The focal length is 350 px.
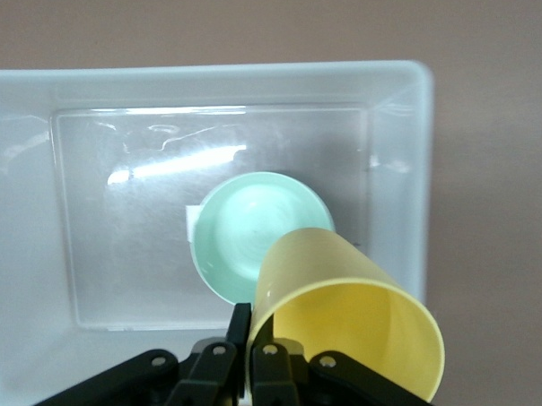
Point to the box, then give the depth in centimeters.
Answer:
(21, 212), 28.5 centimeters

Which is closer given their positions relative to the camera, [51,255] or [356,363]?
[356,363]

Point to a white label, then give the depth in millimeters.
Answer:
(192, 222), 335 millimeters

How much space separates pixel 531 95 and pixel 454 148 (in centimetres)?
8.6

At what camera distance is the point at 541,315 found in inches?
13.72

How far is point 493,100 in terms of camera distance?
0.323m

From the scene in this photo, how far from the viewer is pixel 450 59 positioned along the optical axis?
318 mm

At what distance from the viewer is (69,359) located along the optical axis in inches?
12.08

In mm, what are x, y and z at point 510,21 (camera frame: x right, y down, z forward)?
(218, -166, 314)

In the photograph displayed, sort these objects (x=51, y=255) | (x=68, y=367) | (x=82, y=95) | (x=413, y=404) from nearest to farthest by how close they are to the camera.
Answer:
(x=413, y=404) → (x=82, y=95) → (x=68, y=367) → (x=51, y=255)

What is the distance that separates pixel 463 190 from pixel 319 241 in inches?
8.62

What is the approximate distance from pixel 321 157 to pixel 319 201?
4.4 centimetres

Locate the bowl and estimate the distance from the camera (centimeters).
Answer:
(255, 224), 33.5 centimeters

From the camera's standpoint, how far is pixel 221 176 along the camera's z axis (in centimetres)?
33.0

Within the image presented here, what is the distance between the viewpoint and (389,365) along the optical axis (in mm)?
162

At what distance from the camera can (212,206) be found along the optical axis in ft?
1.059

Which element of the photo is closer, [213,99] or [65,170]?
[213,99]

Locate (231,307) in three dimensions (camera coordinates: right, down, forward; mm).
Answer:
(-40, 105, 346)

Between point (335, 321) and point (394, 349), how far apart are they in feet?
0.138

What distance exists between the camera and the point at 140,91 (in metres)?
0.272
